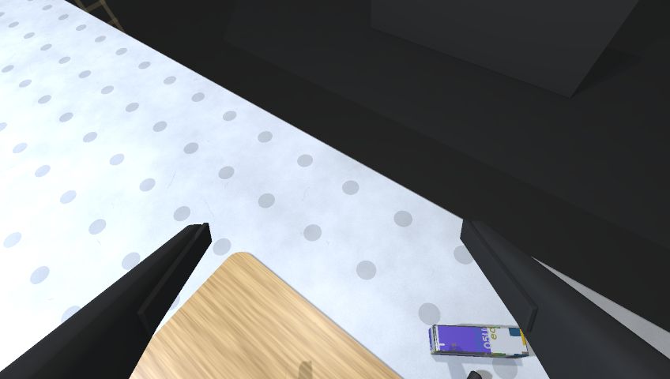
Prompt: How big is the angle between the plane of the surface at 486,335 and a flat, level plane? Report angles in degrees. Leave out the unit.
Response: 0

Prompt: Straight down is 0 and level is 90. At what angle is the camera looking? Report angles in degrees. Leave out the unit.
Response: 32

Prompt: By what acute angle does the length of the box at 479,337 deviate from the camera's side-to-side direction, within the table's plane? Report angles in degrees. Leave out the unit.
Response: 3

